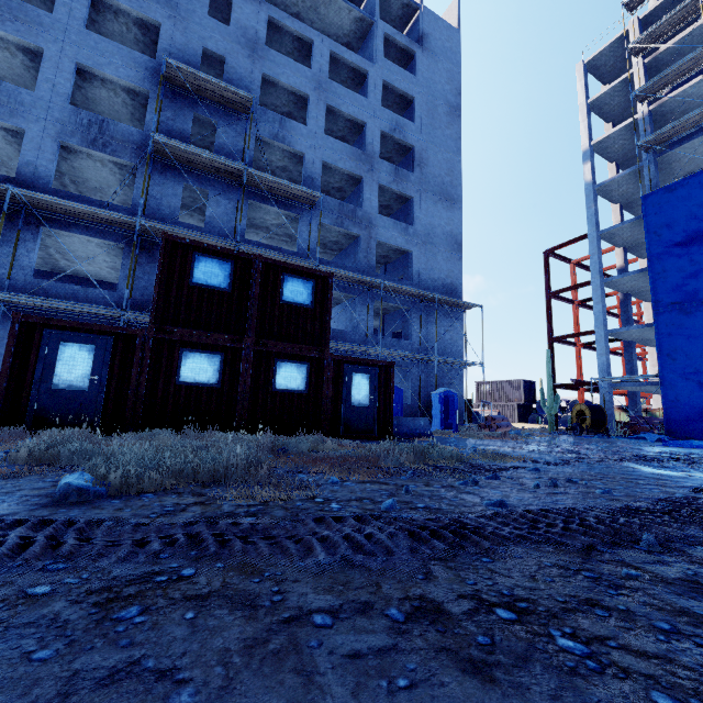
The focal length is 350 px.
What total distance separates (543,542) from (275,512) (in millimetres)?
2022

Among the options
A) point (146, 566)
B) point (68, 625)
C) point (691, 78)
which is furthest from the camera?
point (691, 78)

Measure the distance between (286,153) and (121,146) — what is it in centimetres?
887

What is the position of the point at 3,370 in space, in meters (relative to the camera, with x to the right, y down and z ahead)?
(-7.22, 0.40, 7.30)

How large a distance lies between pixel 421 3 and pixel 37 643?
129 ft

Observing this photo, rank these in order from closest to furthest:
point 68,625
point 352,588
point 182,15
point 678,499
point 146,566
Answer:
point 68,625, point 352,588, point 146,566, point 678,499, point 182,15

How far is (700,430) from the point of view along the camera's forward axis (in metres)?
19.7

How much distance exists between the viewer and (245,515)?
9.07 feet

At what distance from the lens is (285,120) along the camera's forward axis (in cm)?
2038

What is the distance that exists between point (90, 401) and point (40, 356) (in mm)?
1377

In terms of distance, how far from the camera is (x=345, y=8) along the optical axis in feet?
79.5

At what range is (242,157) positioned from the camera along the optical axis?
1861 cm

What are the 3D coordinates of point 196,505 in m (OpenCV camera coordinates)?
(-1.31, 1.31, 2.97)

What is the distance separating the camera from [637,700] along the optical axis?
1080 millimetres

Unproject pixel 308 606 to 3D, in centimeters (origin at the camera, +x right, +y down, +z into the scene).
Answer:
(-19, 111, 152)

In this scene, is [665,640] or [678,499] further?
[678,499]

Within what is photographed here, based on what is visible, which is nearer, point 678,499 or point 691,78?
point 678,499

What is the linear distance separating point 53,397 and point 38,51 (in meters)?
17.6

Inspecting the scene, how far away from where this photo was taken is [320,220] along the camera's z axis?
61.0 ft

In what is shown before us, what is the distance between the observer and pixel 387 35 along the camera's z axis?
2542 cm

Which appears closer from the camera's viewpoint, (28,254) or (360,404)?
(360,404)

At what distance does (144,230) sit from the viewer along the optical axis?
611 inches

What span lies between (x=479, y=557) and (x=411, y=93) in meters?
31.0
